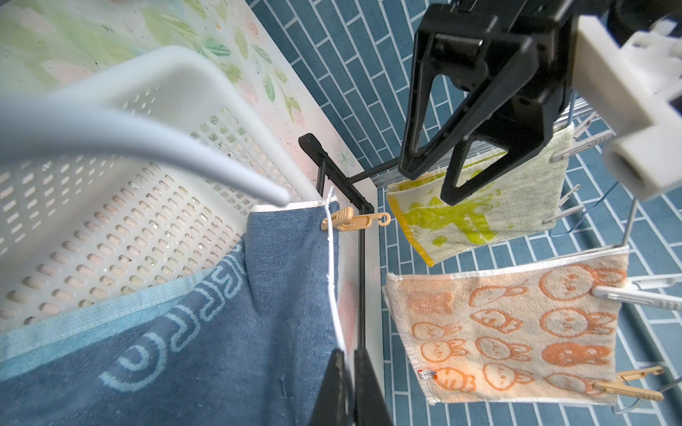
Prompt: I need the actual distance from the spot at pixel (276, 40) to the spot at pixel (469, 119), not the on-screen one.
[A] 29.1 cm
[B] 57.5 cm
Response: [B] 57.5 cm

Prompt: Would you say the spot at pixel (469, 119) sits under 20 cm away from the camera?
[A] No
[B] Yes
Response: [B] Yes

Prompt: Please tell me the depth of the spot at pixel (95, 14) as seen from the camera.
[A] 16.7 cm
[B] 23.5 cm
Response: [B] 23.5 cm

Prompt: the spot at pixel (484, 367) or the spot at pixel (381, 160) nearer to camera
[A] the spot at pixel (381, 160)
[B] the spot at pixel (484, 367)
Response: [B] the spot at pixel (484, 367)

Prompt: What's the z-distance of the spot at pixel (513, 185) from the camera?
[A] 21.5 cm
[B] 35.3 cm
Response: [B] 35.3 cm

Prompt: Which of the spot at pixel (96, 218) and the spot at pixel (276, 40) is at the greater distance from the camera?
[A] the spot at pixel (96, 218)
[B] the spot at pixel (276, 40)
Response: [B] the spot at pixel (276, 40)

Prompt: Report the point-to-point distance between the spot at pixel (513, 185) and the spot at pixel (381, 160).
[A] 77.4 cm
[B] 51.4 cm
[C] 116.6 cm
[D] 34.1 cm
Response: [B] 51.4 cm

